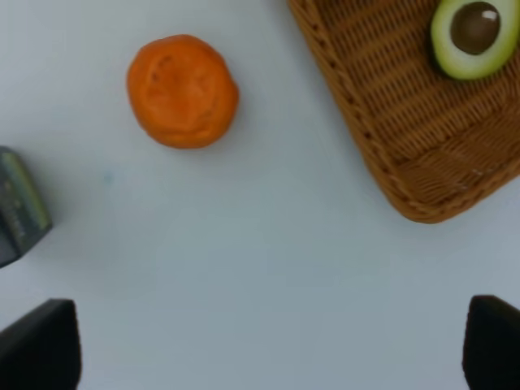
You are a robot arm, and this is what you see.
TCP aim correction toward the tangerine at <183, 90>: 5.1 centimetres left; 2.1 centimetres up
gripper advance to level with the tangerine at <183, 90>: 20.4 centimetres
